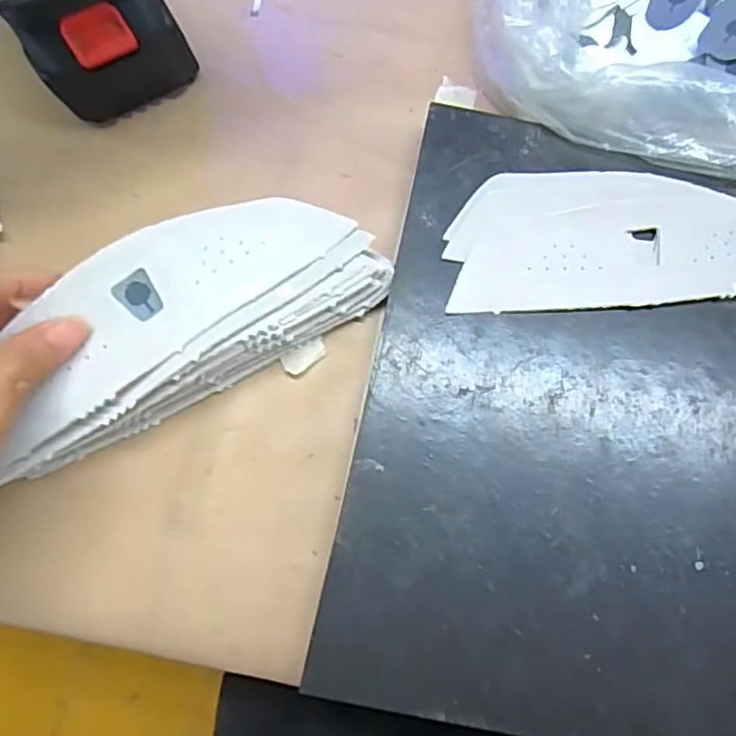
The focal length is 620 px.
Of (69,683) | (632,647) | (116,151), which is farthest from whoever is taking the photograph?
(69,683)

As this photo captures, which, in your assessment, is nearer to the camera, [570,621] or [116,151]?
[570,621]

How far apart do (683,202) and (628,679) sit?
0.24 meters

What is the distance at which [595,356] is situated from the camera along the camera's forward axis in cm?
29.9

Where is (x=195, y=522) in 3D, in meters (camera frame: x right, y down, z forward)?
(-0.082, 0.077, 0.326)

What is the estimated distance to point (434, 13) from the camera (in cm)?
38.2

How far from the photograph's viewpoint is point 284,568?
1.040 ft

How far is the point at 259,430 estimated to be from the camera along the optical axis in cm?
33.3

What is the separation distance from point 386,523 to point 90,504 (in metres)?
0.15

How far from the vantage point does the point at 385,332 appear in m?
0.32

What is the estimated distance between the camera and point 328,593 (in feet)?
0.95

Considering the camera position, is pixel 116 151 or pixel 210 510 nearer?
pixel 210 510

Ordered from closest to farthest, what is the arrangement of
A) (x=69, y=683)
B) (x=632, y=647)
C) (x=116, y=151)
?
(x=632, y=647) < (x=116, y=151) < (x=69, y=683)

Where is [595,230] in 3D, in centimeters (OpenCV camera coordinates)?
(12.1, -7.2, 30.8)

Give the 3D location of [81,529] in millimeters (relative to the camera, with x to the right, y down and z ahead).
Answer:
(-136, 79, 331)

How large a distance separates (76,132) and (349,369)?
0.719 ft

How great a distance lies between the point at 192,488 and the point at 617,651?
0.725 ft

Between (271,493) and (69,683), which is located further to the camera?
(69,683)

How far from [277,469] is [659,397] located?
198 millimetres

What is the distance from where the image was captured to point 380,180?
1.174 ft

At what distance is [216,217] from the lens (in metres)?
0.32

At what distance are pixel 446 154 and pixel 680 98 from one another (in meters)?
0.13

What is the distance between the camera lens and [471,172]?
1.081 ft
